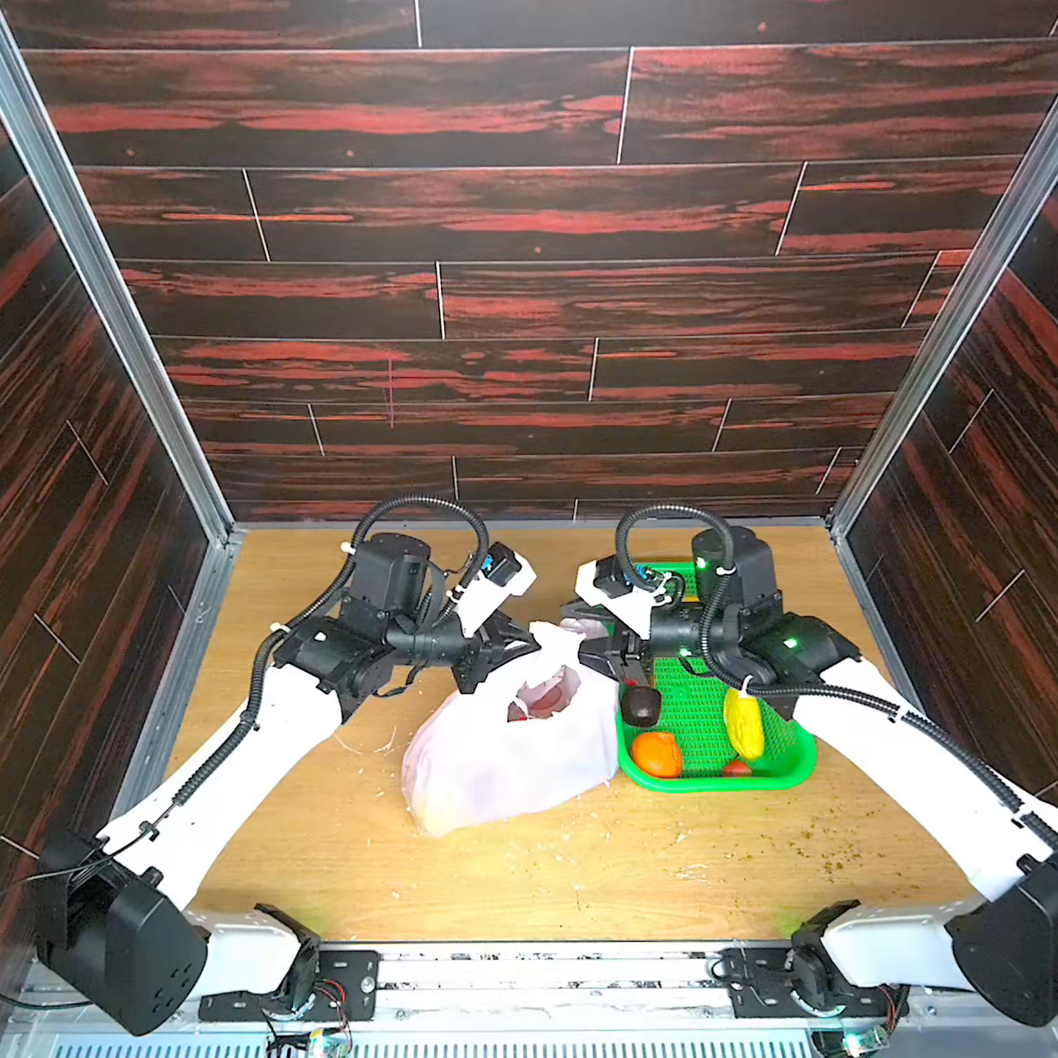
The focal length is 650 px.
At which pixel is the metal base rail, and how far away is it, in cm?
(448, 1000), 76.0 cm
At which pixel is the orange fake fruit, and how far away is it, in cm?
(658, 754), 86.7 cm
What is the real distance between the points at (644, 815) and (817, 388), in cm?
71.4
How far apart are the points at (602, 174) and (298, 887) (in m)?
0.96
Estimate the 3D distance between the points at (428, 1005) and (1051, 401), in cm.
102.0
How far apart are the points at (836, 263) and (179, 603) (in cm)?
113.9
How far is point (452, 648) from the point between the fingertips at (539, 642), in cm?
11.7
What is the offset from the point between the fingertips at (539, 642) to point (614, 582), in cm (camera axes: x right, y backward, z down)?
6.0, 12.9, -6.5
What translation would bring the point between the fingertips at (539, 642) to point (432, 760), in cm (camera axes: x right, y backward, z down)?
-12.0, -2.5, 13.7
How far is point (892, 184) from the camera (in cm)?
79.6
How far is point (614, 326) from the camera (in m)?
0.93
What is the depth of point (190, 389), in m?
1.03
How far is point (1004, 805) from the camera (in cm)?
43.4
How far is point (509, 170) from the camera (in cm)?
77.9
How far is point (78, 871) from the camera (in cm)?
40.4
